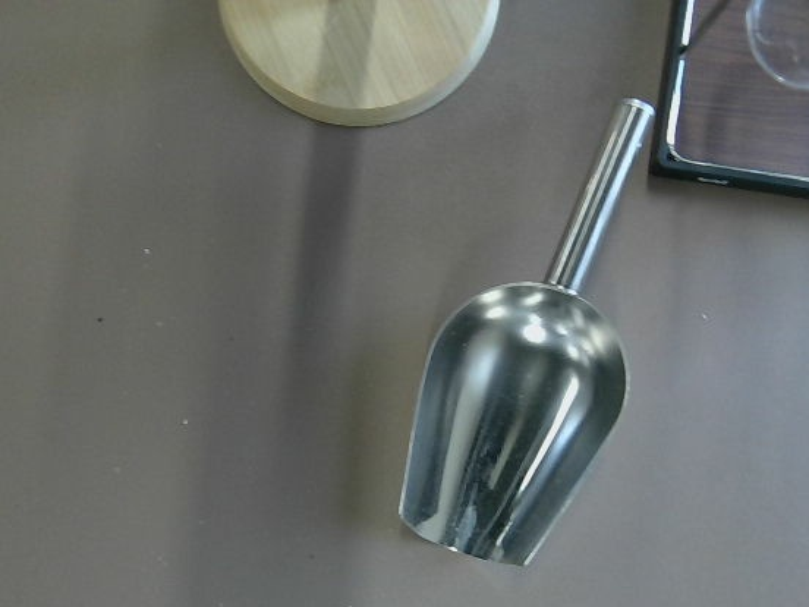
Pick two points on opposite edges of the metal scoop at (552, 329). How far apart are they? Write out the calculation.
Actual size ≈ 7.6 cm
Opposite edges: (481, 294), (624, 365)
Apparent size = √((624 - 481)² + (365 - 294)²) = 160 px
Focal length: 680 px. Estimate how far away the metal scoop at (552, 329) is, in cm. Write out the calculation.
Depth = focal length · actual size / apparent size = 680 · 7.6 / 160 = 32.3 cm
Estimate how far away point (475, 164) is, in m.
0.368
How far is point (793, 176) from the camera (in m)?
0.364
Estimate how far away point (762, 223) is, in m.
0.371
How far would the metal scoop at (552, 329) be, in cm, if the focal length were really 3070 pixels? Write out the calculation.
Depth = focal length · actual size / apparent size = 3070 · 7.6 / 160 = 145.8 cm
